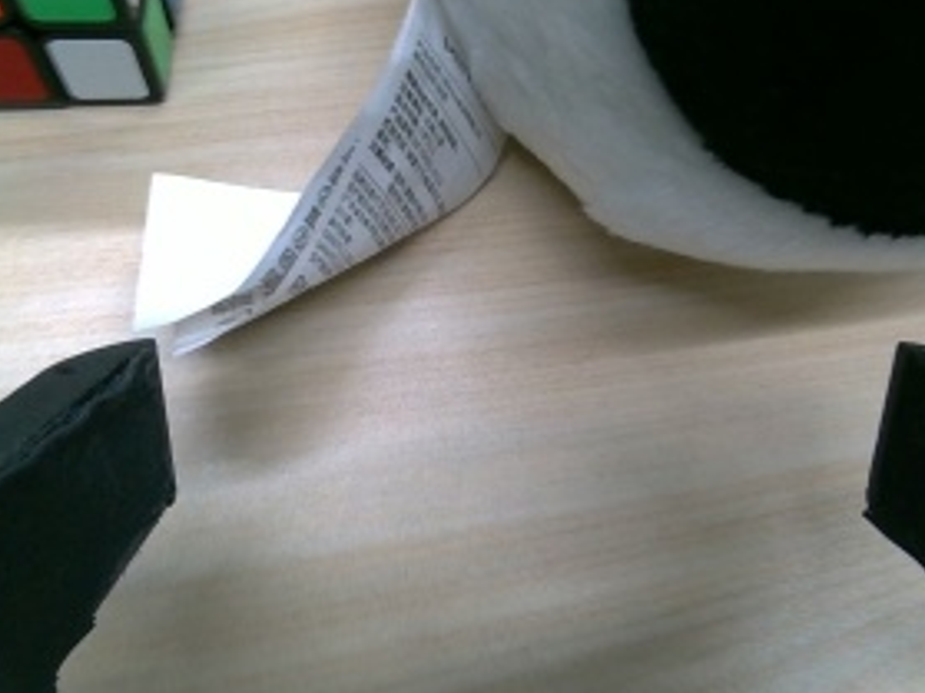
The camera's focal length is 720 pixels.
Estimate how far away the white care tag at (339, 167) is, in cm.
11.9
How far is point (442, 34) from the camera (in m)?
0.11
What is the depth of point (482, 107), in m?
0.12
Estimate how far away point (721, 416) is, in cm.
12.0
